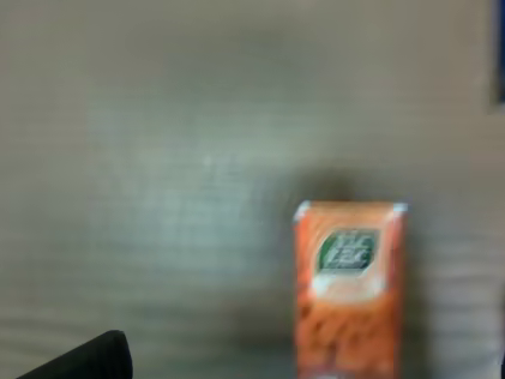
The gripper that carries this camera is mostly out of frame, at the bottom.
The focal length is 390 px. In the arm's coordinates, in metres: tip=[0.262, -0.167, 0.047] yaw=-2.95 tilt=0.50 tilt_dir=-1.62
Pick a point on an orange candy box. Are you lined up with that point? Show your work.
Orange candy box: at (349, 292)
Where the gripper would land: (303, 330)
Gap right in the image ≈ 0.014 m
Gap up in the image ≈ 0.014 m
Image right, in the arm's axes = (cos(yaw), sin(yaw)) = (cos(-2.95), sin(-2.95)) = (-0.982, -0.190)
Image up, in the arm's axes = (-sin(yaw), cos(yaw)) = (0.190, -0.982)
Move = gap right * image right + gap up * image up = 0.014 * (-0.982, -0.190) + 0.014 * (0.190, -0.982) = (-0.011, -0.016) m
New position = tip + move = (0.262, -0.167) + (-0.011, -0.016) = (0.251, -0.183) m
Length of the move = sqrt((-0.011)^2 + (-0.016)^2) = 0.019 m
Lined up (within 0.02 m)? 0.019 < 0.02, so yes
